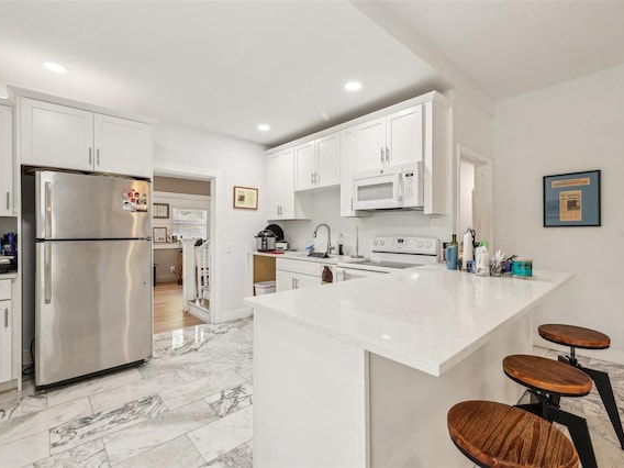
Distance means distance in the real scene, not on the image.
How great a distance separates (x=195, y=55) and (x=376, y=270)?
2.46 m

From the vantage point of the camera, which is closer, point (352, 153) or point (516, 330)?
point (516, 330)

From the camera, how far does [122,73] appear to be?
263 centimetres

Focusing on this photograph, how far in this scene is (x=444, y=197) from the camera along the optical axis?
3.01 metres

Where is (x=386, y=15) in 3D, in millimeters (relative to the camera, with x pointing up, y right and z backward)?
(1489, 504, -2119)

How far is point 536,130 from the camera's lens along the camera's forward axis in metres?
3.35

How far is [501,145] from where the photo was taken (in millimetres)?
3606

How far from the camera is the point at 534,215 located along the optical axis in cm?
338

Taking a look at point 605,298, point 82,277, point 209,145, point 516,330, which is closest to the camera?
point 516,330

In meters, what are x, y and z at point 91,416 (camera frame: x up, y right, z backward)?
(-1.23, -1.48, -2.04)

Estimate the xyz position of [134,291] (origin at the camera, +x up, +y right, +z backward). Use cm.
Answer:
(-53, -162, -278)

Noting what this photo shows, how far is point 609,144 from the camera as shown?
9.66ft

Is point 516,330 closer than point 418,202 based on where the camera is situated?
Yes

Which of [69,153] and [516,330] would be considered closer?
[516,330]

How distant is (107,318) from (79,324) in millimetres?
194

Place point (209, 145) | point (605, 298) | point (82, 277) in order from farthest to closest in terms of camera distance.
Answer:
1. point (209, 145)
2. point (605, 298)
3. point (82, 277)

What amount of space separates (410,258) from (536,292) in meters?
1.80

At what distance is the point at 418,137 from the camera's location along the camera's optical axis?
9.43ft

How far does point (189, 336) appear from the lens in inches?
143

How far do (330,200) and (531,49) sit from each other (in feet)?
8.29

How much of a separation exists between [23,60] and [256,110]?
6.49 ft

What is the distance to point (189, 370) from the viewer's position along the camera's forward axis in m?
2.73

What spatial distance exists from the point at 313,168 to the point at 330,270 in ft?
4.46
